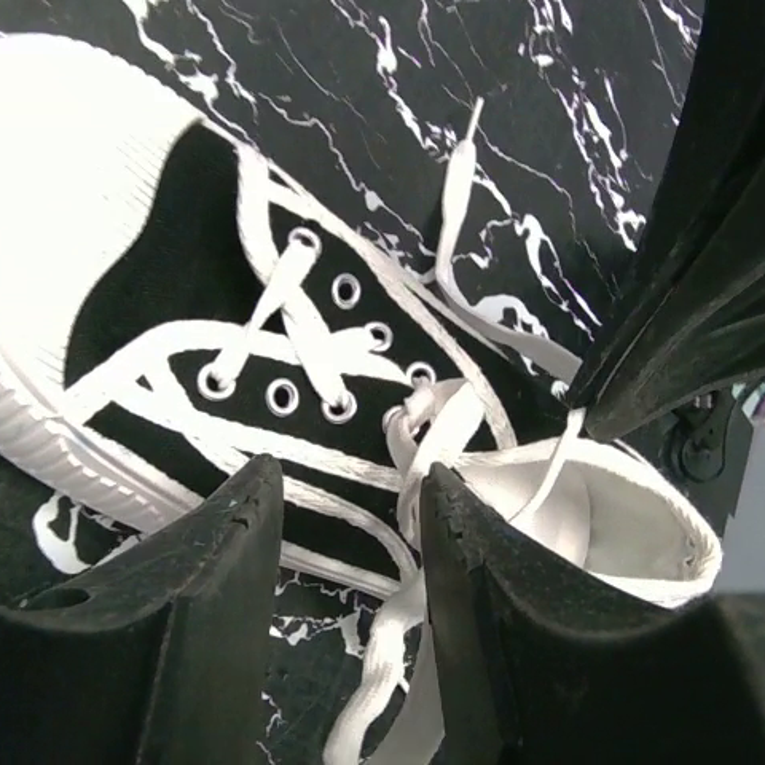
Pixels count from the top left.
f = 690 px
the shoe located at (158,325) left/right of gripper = left
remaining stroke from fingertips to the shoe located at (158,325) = 25 millimeters
